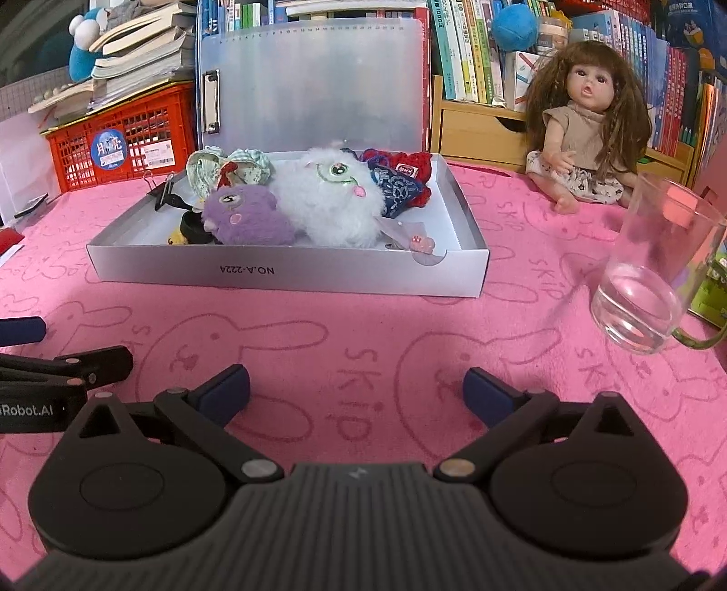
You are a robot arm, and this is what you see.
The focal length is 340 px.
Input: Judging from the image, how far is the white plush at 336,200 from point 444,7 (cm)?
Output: 41.7 cm.
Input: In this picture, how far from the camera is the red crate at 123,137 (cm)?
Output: 43.9 cm.
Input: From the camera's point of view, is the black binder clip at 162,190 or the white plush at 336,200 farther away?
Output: The black binder clip.
